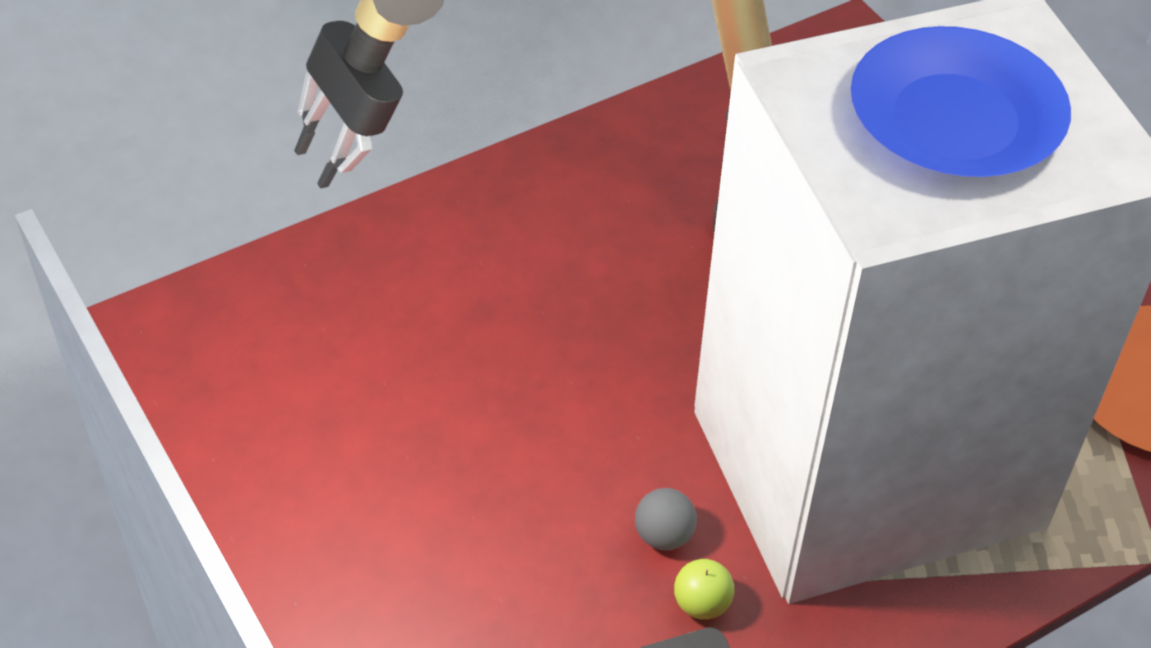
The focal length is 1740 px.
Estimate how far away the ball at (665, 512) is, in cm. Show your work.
Physical size ≈ 6.5 cm
Endpoints: (665, 488), (665, 549)
Size in pixels = 549 − 488 = 61 px
Depth = focal length × physical size ÷ size in pixels = 1740 × 6.5 ÷ 61 = 185.4 cm
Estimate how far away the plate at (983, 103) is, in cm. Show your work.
Physical size ≈ 19.3 cm
Endpoints: (851, 84), (1070, 117)
Size in pixels = √((1070 − 851)² + (117 − 84)²) = 221 px
Depth = focal length × physical size ÷ size in pixels = 1740 × 19.3 ÷ 221 = 152.0 cm
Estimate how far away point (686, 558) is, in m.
1.883
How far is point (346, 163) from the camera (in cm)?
189.7
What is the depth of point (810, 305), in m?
1.561
